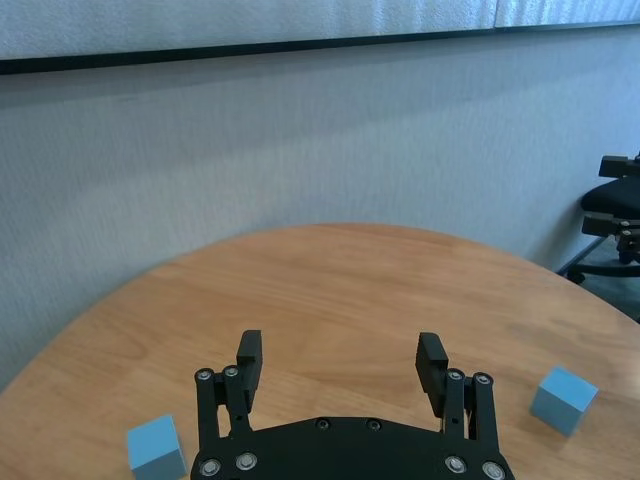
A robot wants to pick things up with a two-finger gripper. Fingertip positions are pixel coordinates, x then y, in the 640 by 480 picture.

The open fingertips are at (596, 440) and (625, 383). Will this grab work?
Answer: No

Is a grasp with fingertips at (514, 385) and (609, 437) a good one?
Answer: Yes

